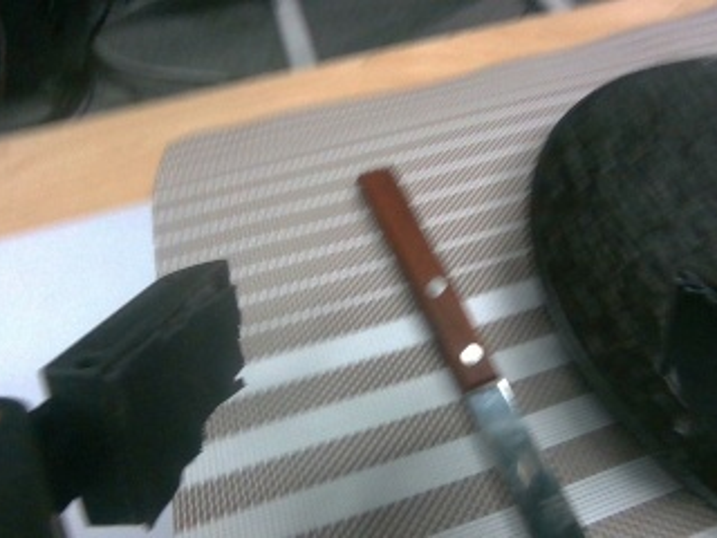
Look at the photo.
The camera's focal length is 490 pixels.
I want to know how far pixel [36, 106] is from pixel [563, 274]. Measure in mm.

1390mm

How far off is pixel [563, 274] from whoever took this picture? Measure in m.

0.15m

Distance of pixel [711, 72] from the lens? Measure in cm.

20cm

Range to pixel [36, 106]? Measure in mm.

1210mm

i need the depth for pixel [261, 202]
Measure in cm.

21cm

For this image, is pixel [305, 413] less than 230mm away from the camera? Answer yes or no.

yes

